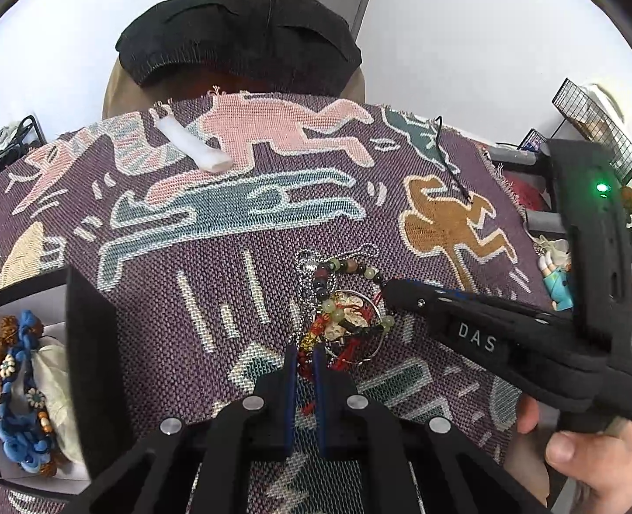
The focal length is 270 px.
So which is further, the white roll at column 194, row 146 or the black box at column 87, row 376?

the white roll

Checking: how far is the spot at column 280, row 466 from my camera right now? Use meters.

0.117 meters

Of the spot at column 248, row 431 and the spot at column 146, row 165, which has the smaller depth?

the spot at column 248, row 431

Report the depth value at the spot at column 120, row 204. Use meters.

0.185 meters

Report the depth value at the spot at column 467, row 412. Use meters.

0.155 meters

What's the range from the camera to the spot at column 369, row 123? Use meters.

0.320 meters

